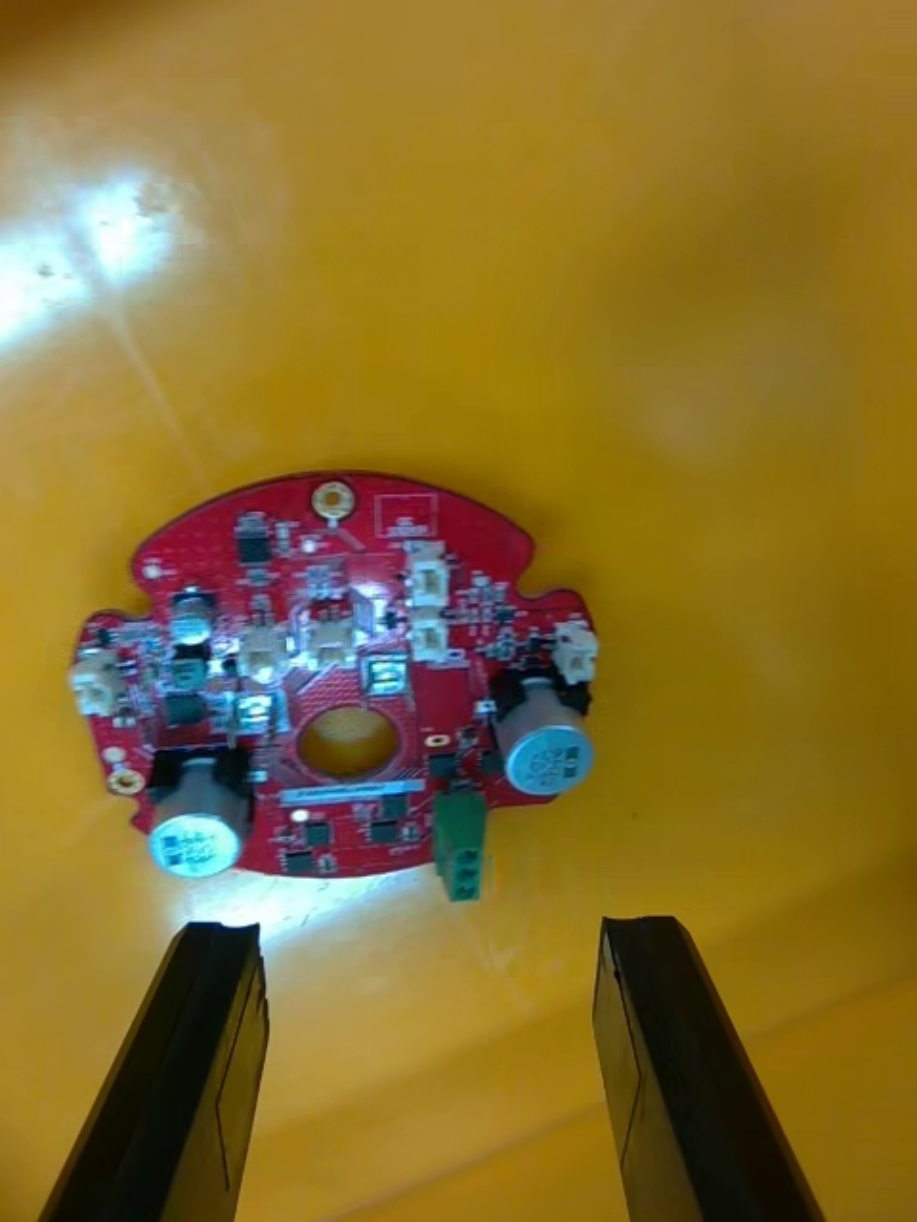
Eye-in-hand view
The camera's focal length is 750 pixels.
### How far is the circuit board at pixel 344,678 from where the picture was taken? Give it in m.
It's about 0.13 meters away.

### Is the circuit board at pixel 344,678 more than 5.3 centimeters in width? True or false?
true

